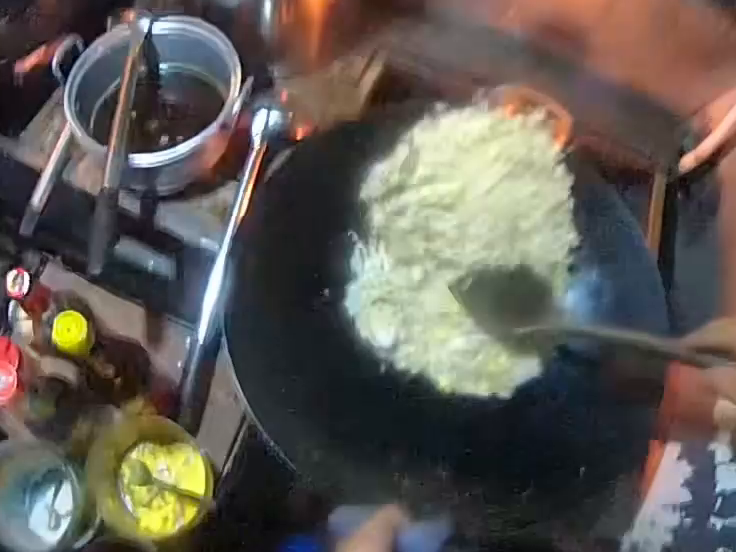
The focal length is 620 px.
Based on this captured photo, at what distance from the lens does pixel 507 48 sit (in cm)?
88.9

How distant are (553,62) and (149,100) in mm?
612

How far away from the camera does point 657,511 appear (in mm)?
634

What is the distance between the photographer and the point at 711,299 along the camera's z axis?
90.4 cm

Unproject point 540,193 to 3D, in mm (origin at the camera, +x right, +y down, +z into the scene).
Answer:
(194, -92, 670)

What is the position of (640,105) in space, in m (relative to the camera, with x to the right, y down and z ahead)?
(0.446, -0.278, 0.914)

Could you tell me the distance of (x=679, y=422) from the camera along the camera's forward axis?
65.6 centimetres

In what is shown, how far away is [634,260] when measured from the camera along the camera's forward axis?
0.667m

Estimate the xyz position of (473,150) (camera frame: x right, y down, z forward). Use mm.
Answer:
(116, -138, 663)

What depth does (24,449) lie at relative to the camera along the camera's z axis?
639 millimetres

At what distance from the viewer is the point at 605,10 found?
2.691 feet

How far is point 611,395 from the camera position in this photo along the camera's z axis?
68.8cm

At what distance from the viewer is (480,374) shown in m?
0.701
